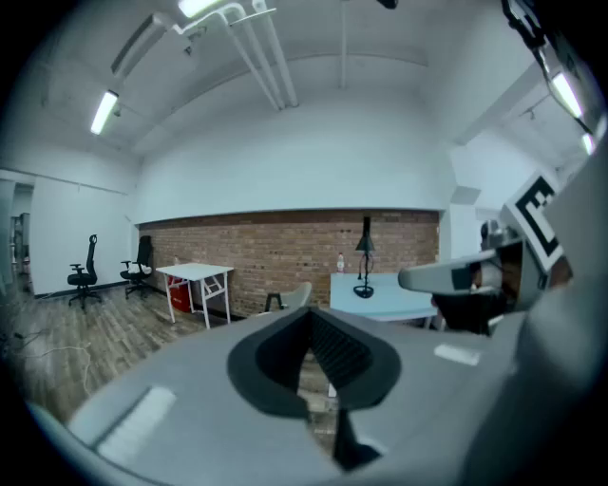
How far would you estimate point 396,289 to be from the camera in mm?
906

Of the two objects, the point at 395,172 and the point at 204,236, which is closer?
the point at 395,172

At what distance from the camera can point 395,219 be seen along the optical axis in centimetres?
136.5

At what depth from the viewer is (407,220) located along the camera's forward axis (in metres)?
1.342

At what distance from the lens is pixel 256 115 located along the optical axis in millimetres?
1514

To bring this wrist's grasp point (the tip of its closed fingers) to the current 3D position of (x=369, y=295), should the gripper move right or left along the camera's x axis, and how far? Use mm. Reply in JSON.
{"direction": "right", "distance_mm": 394}

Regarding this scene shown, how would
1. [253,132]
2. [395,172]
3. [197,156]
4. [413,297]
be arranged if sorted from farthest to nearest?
[197,156] → [253,132] → [395,172] → [413,297]

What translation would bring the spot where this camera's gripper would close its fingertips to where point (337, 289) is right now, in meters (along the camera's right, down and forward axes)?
(0.233, 0.313, 0.890)

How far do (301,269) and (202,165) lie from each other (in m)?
1.967

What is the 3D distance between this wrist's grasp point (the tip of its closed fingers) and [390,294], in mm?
981

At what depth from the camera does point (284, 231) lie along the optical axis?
1.567 m

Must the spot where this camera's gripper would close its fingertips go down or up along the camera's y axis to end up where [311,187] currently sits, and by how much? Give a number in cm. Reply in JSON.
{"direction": "up", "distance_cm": 56.9}

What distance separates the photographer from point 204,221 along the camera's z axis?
178.5 centimetres

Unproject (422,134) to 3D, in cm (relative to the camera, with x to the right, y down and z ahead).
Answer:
(136.8, -122.2, 115.8)

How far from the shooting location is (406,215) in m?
1.344

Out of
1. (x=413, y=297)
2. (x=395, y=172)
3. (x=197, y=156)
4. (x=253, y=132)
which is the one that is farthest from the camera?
(x=197, y=156)

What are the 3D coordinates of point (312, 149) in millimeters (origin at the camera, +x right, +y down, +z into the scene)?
(79, -955, 1381)

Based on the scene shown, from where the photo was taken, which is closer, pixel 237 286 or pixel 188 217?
pixel 237 286

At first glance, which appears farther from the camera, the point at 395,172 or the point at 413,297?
the point at 395,172

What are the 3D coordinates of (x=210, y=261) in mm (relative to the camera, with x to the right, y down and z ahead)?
(-1296, 311, 1755)

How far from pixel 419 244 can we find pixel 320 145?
1508mm

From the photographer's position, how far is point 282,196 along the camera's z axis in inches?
56.39

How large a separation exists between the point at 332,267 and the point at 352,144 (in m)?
1.317

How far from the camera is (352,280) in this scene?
3.926 feet

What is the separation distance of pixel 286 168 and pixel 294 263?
102.9cm

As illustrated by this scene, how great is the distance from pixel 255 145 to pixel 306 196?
93.7 cm

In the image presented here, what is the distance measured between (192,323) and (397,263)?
8.621ft
